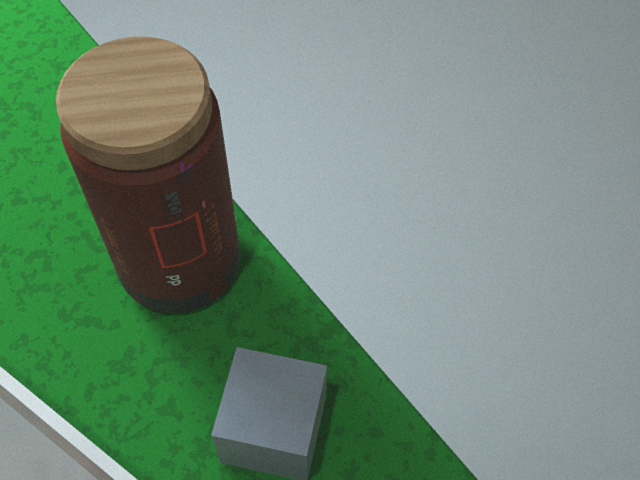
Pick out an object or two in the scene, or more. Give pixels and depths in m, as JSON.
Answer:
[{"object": "jar", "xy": [153, 169], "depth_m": 0.354}]

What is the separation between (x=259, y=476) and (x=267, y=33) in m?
1.188

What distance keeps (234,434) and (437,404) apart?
2.658ft

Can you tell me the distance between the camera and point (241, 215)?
49.9cm

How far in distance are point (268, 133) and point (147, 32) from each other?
31.3 centimetres

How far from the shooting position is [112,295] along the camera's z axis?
0.472 m

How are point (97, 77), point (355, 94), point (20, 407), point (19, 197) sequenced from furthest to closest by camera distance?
point (355, 94), point (19, 197), point (20, 407), point (97, 77)

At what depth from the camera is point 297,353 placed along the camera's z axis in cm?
45.5

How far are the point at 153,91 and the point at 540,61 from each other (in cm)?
123.6

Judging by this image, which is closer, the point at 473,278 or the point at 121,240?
the point at 121,240

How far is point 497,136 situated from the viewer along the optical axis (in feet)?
4.572

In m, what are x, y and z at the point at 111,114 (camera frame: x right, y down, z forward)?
(-0.085, -0.051, 0.348)

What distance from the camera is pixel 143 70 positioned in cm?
36.0

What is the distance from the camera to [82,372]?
17.68 inches

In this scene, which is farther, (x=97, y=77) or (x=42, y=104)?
(x=42, y=104)

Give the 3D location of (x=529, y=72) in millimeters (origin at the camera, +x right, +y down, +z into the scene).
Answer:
(361, -288, 1464)

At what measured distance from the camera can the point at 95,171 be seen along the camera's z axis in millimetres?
356

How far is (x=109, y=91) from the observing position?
0.354 meters
